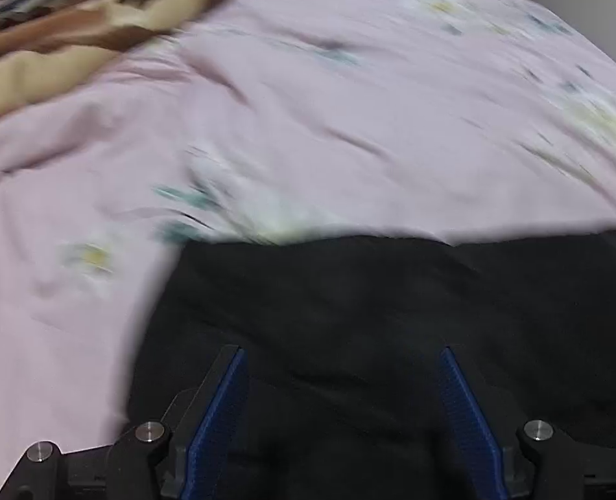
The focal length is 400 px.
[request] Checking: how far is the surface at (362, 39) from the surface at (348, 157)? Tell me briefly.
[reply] Roughly 0.341m in a straight line.
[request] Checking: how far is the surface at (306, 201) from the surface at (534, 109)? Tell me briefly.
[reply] Roughly 0.362m in a straight line.
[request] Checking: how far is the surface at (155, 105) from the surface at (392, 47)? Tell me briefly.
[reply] Roughly 0.394m in a straight line.
